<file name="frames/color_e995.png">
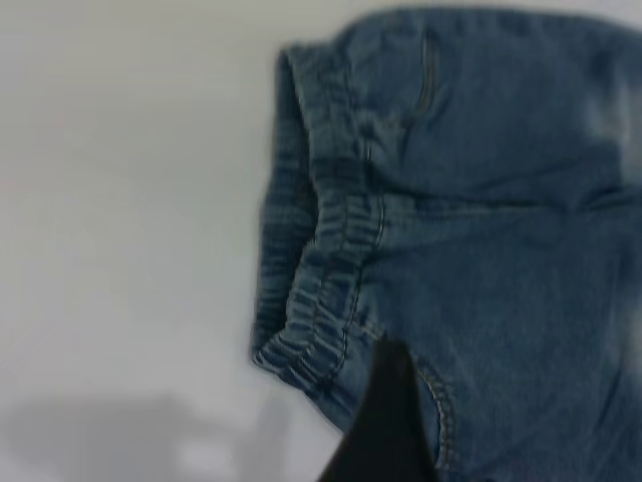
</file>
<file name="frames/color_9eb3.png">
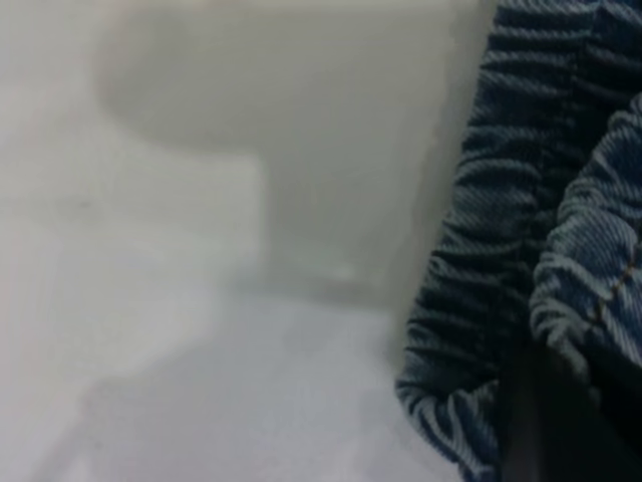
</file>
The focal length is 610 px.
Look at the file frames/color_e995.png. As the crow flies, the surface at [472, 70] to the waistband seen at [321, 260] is 0.211 metres.
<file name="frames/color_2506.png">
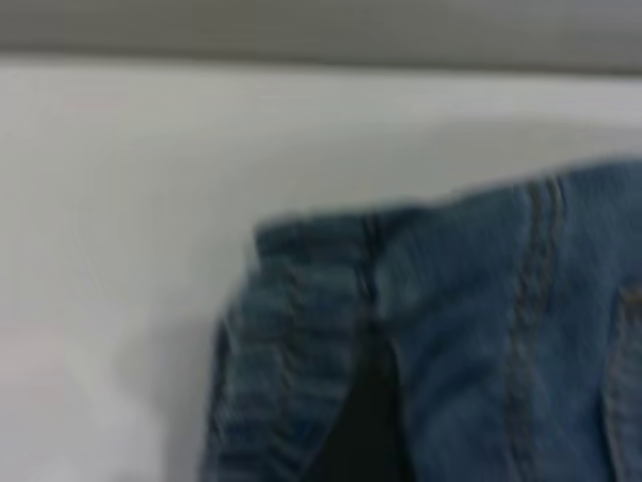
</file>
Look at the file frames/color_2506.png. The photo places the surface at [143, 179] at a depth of 0.238 metres.
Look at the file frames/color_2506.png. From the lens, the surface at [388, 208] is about 0.252 metres away.
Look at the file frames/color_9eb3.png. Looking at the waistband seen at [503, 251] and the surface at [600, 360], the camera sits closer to the surface at [600, 360].
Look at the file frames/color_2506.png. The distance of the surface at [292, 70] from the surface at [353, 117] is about 0.034 metres.
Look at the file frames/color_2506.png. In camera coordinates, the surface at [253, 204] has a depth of 0.242 metres.
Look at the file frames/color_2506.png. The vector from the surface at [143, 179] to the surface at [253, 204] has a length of 0.043 metres.
